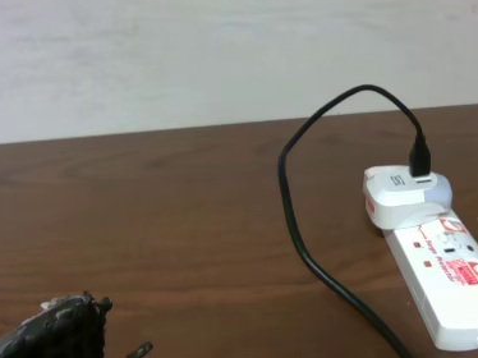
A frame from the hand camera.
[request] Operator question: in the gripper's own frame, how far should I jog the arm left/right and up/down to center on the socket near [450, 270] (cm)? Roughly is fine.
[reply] right by 11 centimetres and down by 12 centimetres
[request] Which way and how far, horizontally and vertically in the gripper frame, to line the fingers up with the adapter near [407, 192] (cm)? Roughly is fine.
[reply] right by 9 centimetres and down by 8 centimetres
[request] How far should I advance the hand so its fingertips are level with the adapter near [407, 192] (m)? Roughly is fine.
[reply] about 0.24 metres
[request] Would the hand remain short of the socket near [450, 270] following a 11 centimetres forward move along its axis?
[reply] yes
